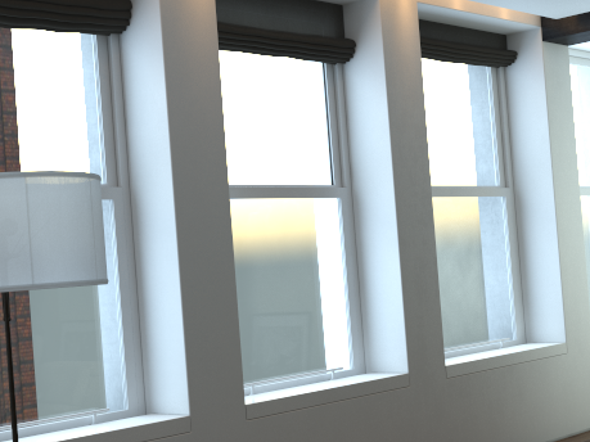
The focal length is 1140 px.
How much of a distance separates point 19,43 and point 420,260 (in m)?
2.94

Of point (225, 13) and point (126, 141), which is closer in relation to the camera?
point (126, 141)

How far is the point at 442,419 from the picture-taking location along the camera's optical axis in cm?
721

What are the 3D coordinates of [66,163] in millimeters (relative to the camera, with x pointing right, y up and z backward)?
(-1136, 284, -5606)

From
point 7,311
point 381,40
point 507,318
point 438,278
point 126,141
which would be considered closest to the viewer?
point 7,311

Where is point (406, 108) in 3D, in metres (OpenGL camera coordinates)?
(0.69, 0.70, -7.19)

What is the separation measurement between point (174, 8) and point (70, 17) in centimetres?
54

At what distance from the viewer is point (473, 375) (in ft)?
24.6

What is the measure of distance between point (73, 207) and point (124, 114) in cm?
232

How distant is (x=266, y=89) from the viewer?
6777 mm

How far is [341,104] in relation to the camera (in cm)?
723

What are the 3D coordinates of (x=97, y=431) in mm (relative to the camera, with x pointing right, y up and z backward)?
(-920, -977, -5229)

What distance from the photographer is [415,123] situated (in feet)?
23.8

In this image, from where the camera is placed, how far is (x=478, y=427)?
7.50m

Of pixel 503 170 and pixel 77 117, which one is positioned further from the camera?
pixel 503 170

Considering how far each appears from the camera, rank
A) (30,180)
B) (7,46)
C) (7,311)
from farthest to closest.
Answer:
(7,46) > (7,311) > (30,180)

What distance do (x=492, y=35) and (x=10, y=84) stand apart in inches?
170

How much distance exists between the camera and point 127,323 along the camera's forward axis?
18.9ft

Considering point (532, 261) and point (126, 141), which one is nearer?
point (126, 141)

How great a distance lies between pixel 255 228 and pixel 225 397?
1157 mm

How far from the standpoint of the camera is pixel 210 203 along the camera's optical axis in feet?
19.1

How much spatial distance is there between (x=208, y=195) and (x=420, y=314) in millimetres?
1922

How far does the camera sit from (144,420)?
18.0ft
